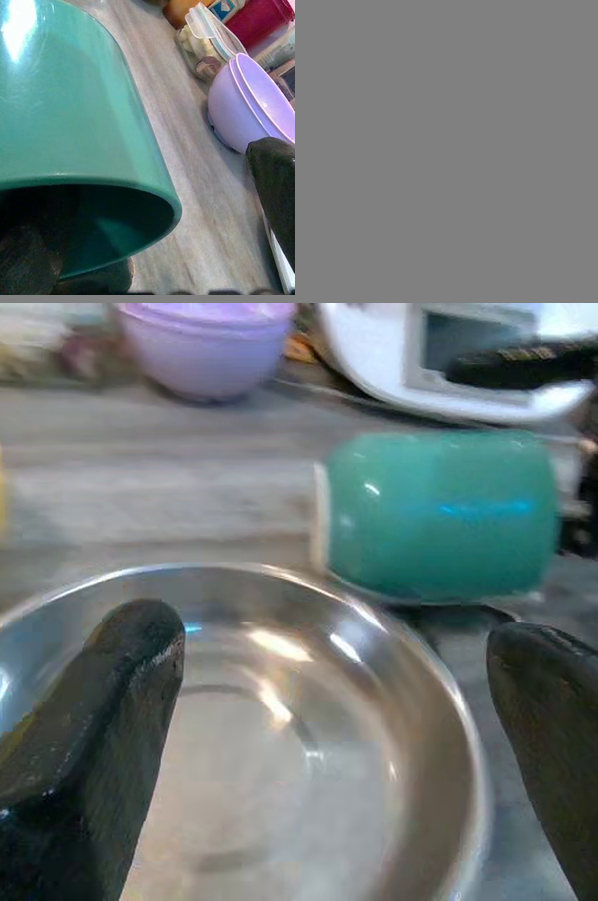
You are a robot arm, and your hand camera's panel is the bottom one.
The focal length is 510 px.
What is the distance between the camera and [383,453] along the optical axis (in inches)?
8.53

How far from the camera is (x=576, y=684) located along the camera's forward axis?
0.073 metres

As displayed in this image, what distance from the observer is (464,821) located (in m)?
0.145

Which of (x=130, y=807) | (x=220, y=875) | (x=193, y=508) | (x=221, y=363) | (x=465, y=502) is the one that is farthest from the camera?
(x=221, y=363)

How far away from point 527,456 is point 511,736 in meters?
0.157

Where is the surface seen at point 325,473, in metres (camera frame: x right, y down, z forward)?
(0.012, -0.057, 0.222)

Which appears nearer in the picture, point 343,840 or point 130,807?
point 130,807

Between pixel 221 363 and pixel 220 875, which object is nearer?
pixel 220 875

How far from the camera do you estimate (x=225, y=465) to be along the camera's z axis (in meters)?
0.347

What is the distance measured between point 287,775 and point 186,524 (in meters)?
0.163

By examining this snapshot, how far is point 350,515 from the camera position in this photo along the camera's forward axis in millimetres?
207

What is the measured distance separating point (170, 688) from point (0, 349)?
15.22 inches

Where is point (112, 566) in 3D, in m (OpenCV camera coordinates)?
(-0.092, -0.017, 0.249)

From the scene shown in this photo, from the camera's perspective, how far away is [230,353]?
37.9 centimetres

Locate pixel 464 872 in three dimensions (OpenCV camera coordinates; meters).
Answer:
(0.045, 0.073, 0.134)

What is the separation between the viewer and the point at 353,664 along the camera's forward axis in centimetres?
20.4

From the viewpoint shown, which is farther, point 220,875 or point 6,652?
point 6,652

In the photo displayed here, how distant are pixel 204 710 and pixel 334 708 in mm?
50

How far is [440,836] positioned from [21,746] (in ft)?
0.416

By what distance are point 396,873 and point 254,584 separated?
120 mm

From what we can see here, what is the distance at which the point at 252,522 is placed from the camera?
0.982 feet

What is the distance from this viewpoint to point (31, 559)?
244mm

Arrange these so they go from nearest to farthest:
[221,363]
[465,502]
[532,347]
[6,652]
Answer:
[6,652], [465,502], [532,347], [221,363]
